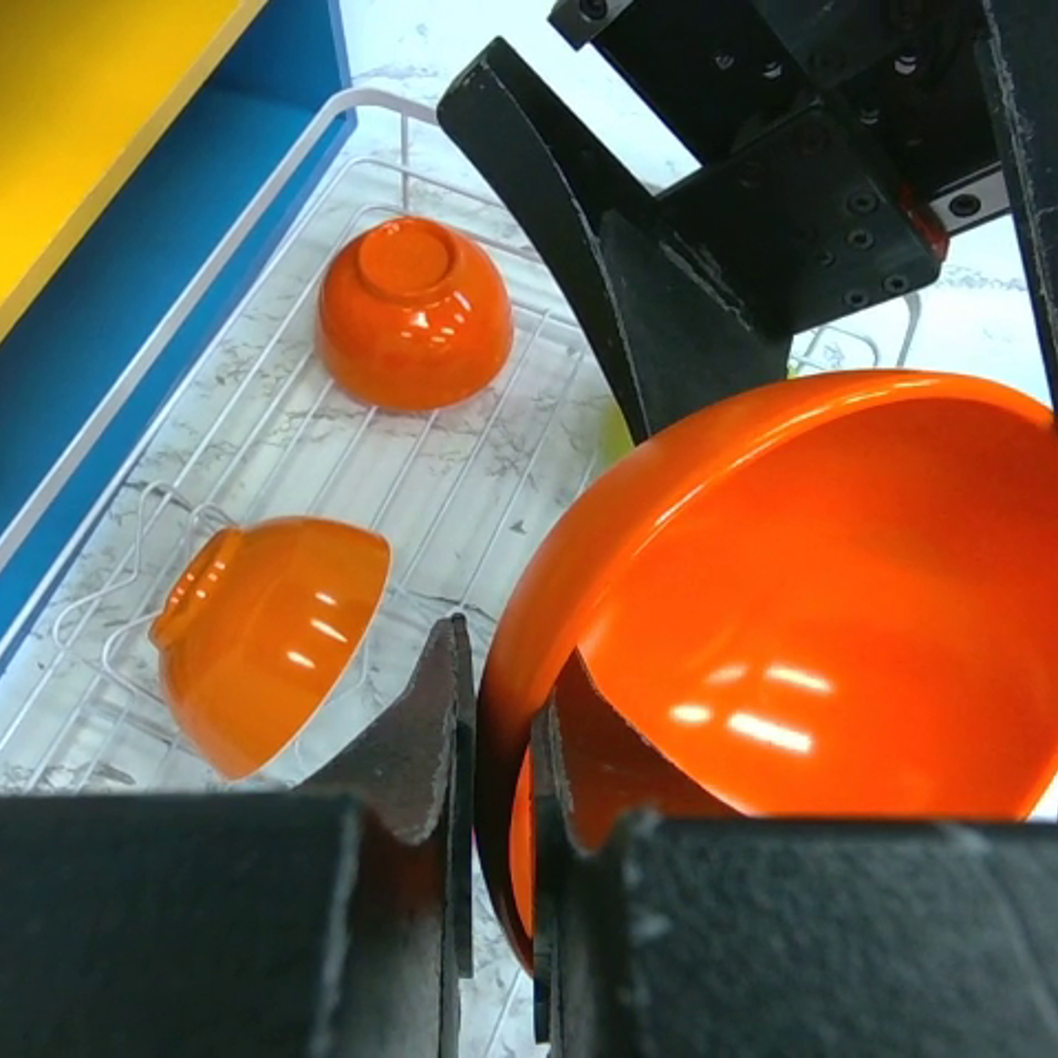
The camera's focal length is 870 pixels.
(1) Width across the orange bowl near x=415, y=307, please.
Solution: 9.9 cm
